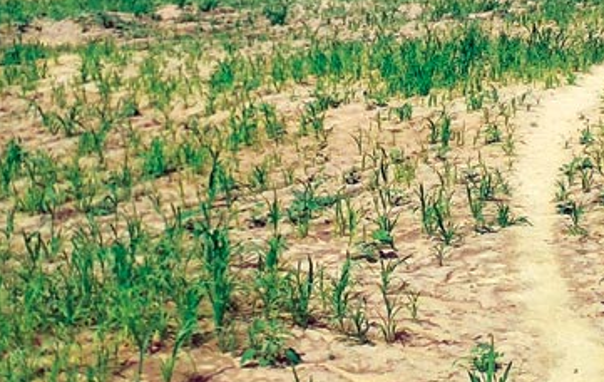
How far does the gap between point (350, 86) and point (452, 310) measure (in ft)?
18.0

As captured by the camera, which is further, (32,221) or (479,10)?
(479,10)

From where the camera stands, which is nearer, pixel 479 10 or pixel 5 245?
pixel 5 245

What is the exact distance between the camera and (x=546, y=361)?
4.26 meters

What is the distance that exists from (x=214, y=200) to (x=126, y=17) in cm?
1086

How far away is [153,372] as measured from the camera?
430 cm

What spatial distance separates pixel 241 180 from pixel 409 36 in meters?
7.45

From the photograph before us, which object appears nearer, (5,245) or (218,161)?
(5,245)

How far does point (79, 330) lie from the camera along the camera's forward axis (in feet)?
15.5

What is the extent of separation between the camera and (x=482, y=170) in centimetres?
703

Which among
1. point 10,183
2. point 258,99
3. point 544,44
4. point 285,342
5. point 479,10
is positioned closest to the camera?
point 285,342

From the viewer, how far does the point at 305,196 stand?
6695 mm

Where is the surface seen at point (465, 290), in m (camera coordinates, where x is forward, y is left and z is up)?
(5.13, -0.94, -0.57)

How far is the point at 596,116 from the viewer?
27.4ft

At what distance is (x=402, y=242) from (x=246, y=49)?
789 centimetres

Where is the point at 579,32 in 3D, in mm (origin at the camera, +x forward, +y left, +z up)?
(13045, -4086, 2326)

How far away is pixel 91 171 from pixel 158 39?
724 cm

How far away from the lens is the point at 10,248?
5.76 meters

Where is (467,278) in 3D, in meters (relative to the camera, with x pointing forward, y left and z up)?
(5.29, -0.98, -0.52)

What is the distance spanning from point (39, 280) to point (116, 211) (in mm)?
1578

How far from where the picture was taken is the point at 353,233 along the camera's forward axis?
6.05 meters

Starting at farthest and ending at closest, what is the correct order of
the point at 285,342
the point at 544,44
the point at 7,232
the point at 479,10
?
1. the point at 479,10
2. the point at 544,44
3. the point at 7,232
4. the point at 285,342

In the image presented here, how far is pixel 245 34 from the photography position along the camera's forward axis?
15079mm
